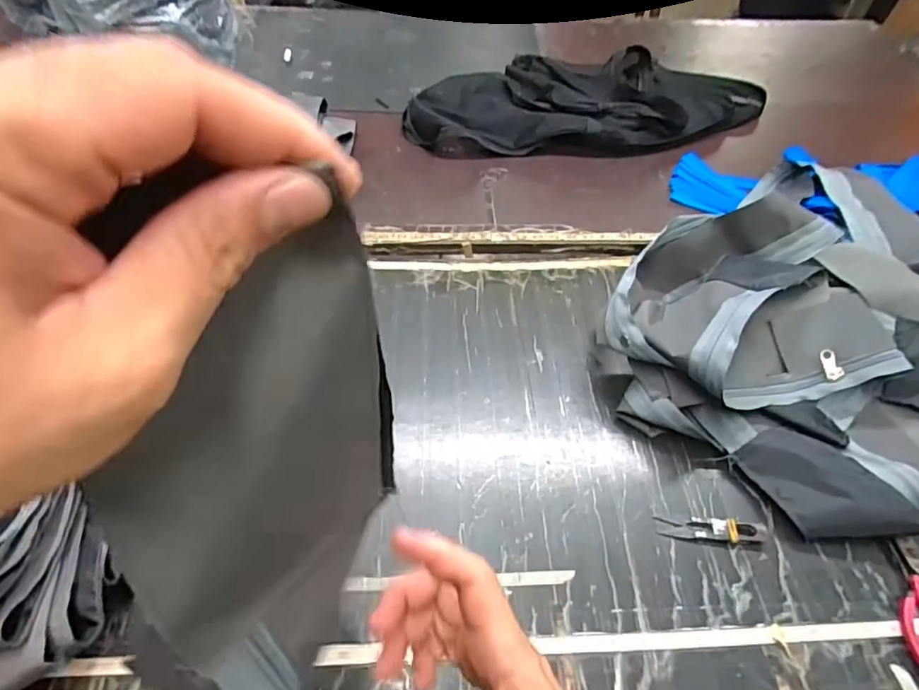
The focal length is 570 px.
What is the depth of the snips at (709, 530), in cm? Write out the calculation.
Edges: (657, 528), (766, 532)
Physical size ≈ 10.7 cm
Size in the image = sqrt((766 - 657)^2 + (532 - 528)^2) = 109 px
Depth = focal length * physical size / size in the image = 570 * 10.7 / 109 = 56.0 cm
